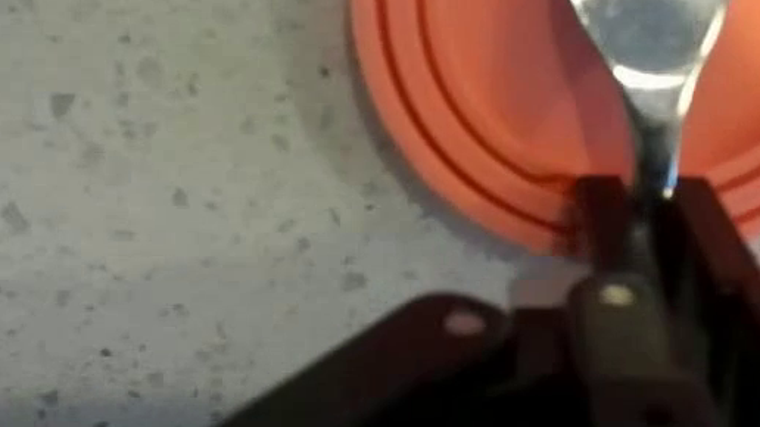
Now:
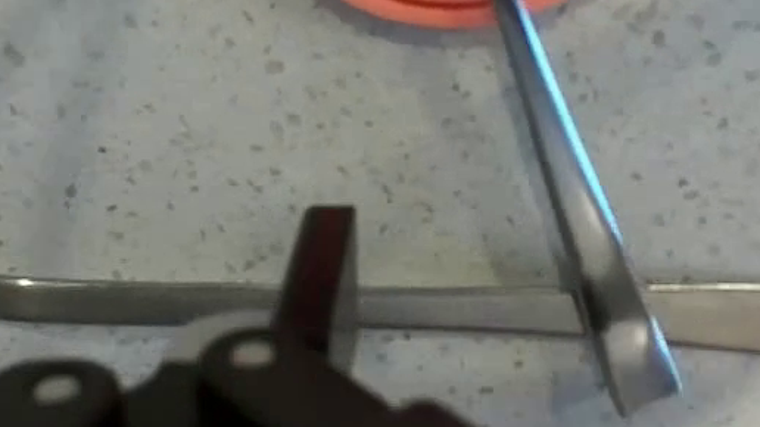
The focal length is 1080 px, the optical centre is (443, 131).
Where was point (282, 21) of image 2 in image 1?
[375, 226]
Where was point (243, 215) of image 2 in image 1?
out of view
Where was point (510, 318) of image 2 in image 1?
out of view
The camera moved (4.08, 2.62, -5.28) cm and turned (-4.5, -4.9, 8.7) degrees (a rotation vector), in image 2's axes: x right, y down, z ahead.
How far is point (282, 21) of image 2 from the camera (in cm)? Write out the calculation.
In image 1: (375, 226)
Lens distortion: small
Corrected for the turn = (375, 226) rotated by (4.5, 4.9, -8.7) degrees = (476, 143)
Disparity in x = 476 - 282 = 194 px
Pixels from centre = 476 - 443 = 33 px
Depth = (focal length × move right - pixels from centre × move ahead) / disparity = (1080 × 4.08 - 33 × (-5.28)) / 194 = (4406.4 - (-174.24)) / 194 = 4580.64 / 194 = 23.6 cm
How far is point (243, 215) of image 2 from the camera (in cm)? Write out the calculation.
In image 1: out of view, so can't triangulate
Depth ≈ 25.4 cm
